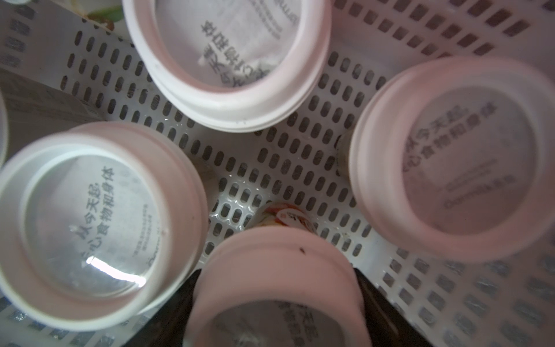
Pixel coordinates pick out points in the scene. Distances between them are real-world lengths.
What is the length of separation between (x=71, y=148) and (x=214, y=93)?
0.052 metres

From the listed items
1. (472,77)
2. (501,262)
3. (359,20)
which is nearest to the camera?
(472,77)

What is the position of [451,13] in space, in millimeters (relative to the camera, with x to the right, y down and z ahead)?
(93, -76, 101)

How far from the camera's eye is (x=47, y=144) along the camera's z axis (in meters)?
0.064

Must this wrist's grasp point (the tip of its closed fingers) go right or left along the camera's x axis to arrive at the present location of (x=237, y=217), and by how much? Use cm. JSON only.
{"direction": "left", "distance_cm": 2.9}

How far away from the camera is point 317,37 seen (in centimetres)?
6.2

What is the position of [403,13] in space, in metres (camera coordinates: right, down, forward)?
(0.074, -0.083, 0.111)

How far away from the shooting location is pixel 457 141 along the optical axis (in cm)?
7.5

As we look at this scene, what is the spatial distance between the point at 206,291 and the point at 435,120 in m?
0.100

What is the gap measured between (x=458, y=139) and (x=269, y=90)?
0.074m

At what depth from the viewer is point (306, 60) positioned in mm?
63

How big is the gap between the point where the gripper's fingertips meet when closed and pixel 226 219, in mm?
68

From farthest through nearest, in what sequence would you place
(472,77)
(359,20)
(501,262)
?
(359,20)
(501,262)
(472,77)

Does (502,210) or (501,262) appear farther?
(501,262)

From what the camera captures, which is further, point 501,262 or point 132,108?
point 132,108

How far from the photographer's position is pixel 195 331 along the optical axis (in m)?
0.065

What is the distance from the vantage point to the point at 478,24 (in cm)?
10.0

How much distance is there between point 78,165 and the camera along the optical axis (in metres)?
0.070

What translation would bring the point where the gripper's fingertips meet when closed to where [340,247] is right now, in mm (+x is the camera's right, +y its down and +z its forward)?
(51, 6, 56)

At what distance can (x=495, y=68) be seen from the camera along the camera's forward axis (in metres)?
0.062

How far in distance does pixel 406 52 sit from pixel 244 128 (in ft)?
0.414

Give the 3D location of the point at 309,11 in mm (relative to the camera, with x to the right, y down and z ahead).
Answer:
(11, -46, 61)

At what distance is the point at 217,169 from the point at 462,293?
0.522 feet

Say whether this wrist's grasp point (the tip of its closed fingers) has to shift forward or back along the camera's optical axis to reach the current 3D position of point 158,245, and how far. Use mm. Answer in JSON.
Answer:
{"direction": "back", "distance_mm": 24}

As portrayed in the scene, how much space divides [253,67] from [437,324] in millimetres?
151

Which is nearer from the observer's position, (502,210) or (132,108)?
(502,210)

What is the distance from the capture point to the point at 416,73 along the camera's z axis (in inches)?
2.74
